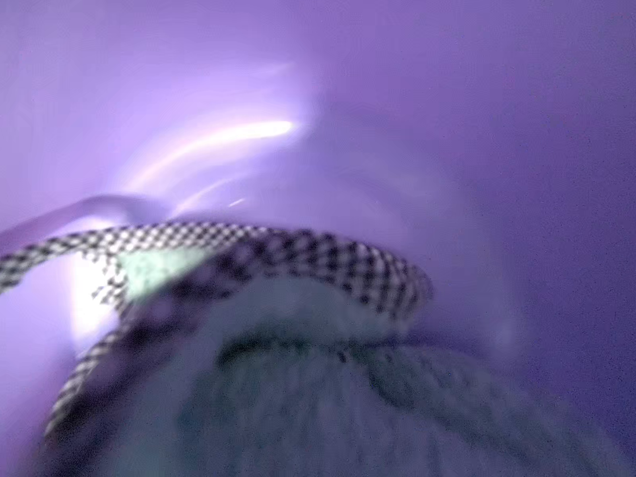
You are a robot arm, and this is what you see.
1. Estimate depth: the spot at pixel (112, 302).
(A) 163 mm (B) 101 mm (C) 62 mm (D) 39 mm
(B) 101 mm
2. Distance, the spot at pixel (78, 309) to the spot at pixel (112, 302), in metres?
0.014 m.
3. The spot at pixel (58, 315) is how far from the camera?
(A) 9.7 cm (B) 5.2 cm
(A) 9.7 cm
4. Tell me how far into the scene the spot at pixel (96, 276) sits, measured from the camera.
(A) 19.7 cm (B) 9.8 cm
(B) 9.8 cm
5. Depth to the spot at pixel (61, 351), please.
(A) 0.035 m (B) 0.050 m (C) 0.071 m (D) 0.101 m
(D) 0.101 m
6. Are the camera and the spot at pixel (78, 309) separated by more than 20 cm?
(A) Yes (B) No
(B) No
